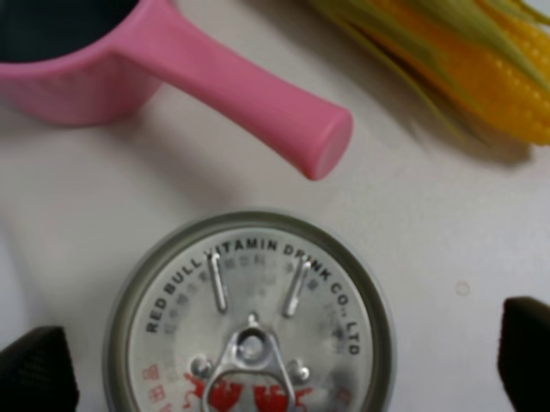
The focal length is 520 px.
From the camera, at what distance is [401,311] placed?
7.41 inches

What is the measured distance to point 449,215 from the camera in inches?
7.78

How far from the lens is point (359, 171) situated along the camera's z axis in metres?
0.199

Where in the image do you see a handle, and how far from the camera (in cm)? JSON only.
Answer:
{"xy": [250, 98], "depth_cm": 13.0}

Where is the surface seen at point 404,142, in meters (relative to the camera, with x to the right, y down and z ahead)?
(0.048, -0.026, 0.203)

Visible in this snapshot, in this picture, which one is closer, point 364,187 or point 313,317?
point 313,317

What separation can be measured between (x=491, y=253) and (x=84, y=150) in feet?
0.507

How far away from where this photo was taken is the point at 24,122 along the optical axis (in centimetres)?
19.2

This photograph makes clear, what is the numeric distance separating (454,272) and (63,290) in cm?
13.9

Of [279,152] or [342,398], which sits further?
[279,152]

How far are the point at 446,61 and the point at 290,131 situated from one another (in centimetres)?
8.9

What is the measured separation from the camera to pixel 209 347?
4.20 inches

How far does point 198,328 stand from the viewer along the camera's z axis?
0.352 ft

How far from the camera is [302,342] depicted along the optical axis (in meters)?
0.108

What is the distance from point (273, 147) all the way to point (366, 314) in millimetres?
49

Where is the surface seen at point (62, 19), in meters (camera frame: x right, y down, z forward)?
(-0.079, -0.069, 0.192)

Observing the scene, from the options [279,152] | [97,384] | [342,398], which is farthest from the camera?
[97,384]

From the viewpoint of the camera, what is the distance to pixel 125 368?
0.104m
